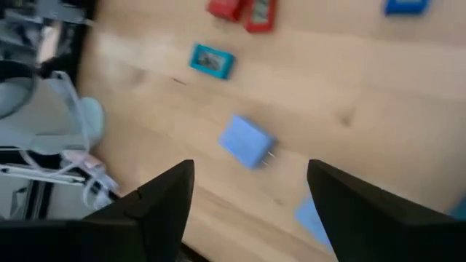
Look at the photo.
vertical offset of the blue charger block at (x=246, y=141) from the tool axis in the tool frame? 57 mm down
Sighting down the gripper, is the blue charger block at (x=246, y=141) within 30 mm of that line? no
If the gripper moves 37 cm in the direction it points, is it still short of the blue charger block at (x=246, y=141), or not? no
